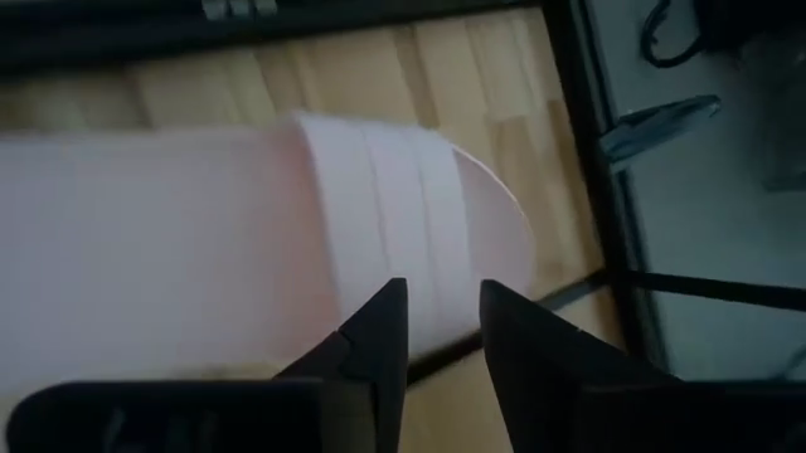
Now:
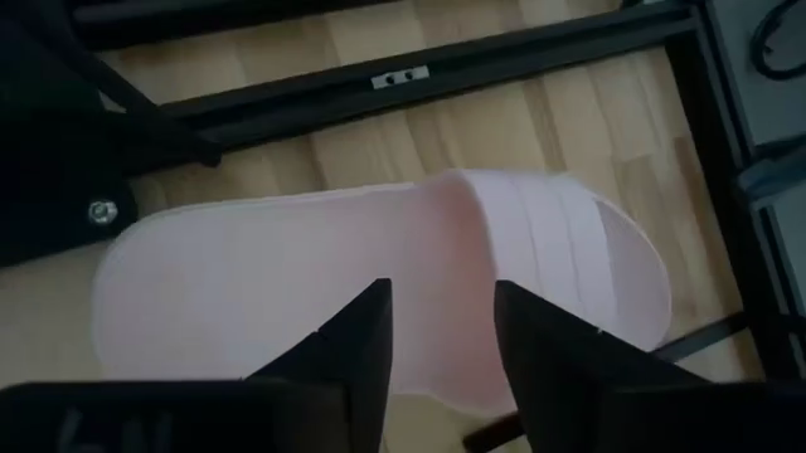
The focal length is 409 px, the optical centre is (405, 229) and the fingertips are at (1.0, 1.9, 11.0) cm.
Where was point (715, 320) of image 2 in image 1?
[579, 279]
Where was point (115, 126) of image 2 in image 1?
out of view
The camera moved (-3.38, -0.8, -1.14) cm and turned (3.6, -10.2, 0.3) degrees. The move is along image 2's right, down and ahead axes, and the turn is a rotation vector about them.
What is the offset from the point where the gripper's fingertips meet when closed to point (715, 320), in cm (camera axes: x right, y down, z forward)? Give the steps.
Same point in image 1: (579, 279)
Lens distortion: small, but there's too little parallax to triangulate reliably
Depth ≈ 25.1 cm
Right of the camera ≈ 19.3 cm
Down from the camera ≈ 5.6 cm
Offset = (right, down, depth) − fingertips = (19.3, 5.6, 25.1) − (1.0, 1.9, 11.0) = (18.3, 3.7, 14.1) cm
Between the fingers? no
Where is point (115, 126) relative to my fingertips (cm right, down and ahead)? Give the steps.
Same point in image 1: out of view, so can't triangulate
Depth ≈ 14.7 cm
Right of the camera ≈ -10.6 cm
Down from the camera ≈ -3.8 cm
Offset = (right, down, depth) − fingertips = (-10.6, -3.8, 14.7) − (1.0, 1.9, 11.0) = (-11.6, -5.7, 3.7) cm
Between the fingers? no
